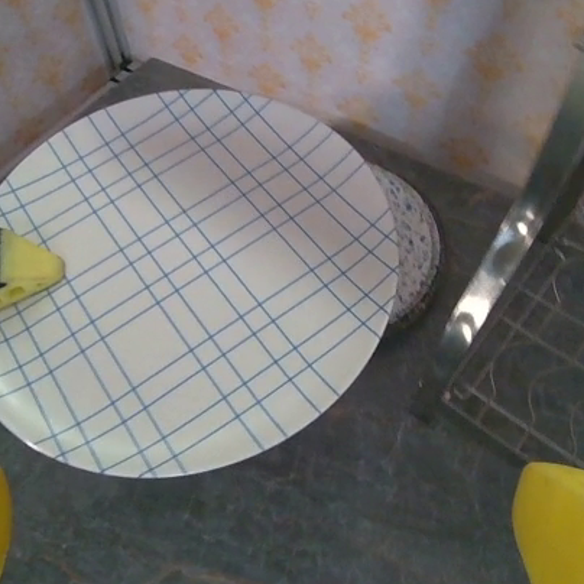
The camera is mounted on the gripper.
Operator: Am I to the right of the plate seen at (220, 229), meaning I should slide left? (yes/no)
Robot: Yes
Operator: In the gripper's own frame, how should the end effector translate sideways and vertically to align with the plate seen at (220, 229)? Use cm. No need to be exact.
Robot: 2 cm to the left; 5 cm down
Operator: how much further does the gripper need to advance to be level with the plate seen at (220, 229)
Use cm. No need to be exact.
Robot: 25 cm
